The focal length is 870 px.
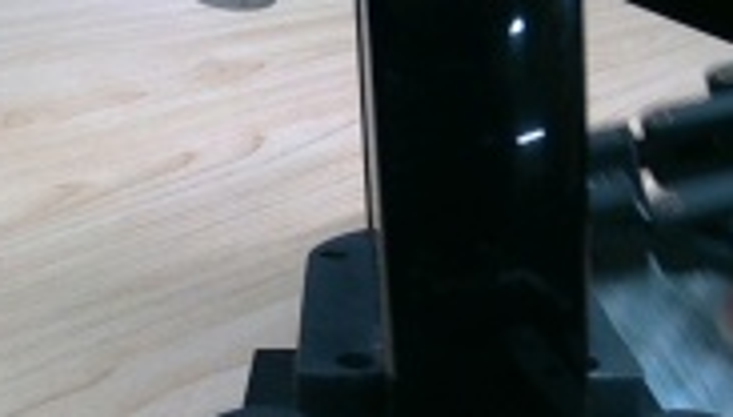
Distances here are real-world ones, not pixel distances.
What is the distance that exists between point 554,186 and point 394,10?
0.02 meters

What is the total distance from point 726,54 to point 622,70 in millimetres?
97

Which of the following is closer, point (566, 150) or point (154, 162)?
point (566, 150)

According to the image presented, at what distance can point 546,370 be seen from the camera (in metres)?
0.07

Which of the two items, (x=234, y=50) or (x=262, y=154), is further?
(x=234, y=50)

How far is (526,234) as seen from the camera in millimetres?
67

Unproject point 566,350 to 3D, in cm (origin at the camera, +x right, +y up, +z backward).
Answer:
(1.6, -1.1, -6.9)

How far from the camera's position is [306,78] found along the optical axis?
425mm

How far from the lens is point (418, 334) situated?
0.223 feet

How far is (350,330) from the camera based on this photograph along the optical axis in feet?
0.30

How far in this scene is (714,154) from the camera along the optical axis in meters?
0.22

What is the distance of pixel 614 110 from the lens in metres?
0.44

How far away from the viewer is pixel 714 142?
222 mm

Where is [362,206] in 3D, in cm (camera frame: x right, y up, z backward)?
(-0.2, 0.0, -32.7)

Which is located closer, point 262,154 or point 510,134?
point 510,134

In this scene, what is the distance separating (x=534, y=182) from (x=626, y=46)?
49.2 cm

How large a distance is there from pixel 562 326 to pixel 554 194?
11 mm

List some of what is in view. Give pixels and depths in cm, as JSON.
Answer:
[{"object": "glossy black tray", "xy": [466, 178], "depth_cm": 6.6}]
